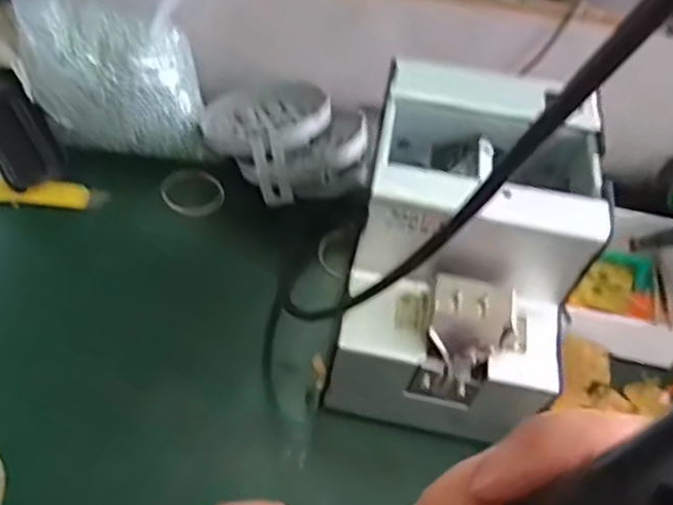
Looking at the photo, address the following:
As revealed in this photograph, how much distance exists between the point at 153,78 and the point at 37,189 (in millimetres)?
126

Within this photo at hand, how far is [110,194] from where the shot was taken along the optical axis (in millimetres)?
529

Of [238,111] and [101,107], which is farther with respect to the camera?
[238,111]

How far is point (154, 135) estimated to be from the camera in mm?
538

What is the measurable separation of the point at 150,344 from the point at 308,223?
0.511 feet

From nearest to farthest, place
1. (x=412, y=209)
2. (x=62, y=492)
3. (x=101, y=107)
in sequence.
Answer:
(x=412, y=209)
(x=62, y=492)
(x=101, y=107)

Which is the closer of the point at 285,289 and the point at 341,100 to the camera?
the point at 285,289

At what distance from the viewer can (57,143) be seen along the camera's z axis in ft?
1.74

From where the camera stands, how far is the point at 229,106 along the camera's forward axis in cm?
57.3

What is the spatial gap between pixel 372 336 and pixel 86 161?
311 mm

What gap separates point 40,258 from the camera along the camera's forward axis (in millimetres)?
497

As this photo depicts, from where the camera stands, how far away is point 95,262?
500 millimetres

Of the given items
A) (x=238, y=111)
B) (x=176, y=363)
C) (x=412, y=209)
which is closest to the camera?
(x=412, y=209)

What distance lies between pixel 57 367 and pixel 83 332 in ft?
0.11

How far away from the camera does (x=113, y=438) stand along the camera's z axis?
0.43 m

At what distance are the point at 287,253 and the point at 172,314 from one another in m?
0.10

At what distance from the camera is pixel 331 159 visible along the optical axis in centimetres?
52.0

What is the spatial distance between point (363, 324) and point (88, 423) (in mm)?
222

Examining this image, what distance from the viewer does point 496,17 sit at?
53.5 centimetres

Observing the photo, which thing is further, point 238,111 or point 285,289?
point 238,111

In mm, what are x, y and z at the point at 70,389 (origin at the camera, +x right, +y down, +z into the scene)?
(-198, 101, 449)

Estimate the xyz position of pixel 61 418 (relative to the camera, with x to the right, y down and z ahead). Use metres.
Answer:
(-0.201, 0.121, 0.437)

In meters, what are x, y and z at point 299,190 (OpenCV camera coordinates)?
(-0.031, -0.047, 0.510)
